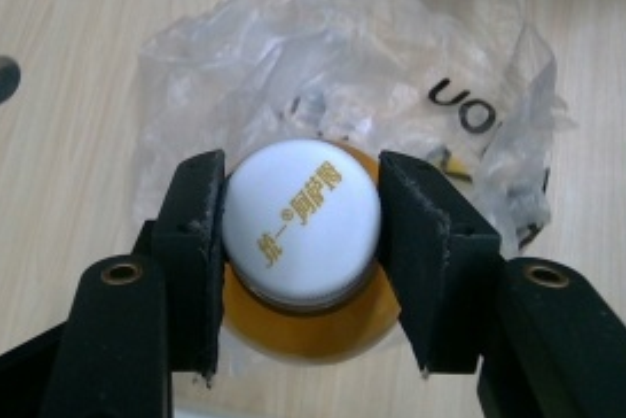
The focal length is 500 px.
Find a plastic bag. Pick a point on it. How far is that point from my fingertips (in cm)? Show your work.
Where the fingertips would meet: pixel (301, 194), depth ~ 11.4 cm
Plastic bag: pixel (368, 47), depth ~ 39.6 cm
Forward = object depth - fingertip depth = 39.6 - 11.4 = 28.2 cm
Right of the fingertips ~ 7.7 cm
Down from the fingertips ~ -9.8 cm
Distance = sqrt(forward**2 + right**2 + down**2) = sqrt(28.2**2 + 7.7**2 + (-9.8)**2) = 30.8 cm
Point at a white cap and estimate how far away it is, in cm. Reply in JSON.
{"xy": [301, 219], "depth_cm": 8.8}
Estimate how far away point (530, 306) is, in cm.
6.2
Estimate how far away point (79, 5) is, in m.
0.453
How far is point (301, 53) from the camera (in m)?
0.366
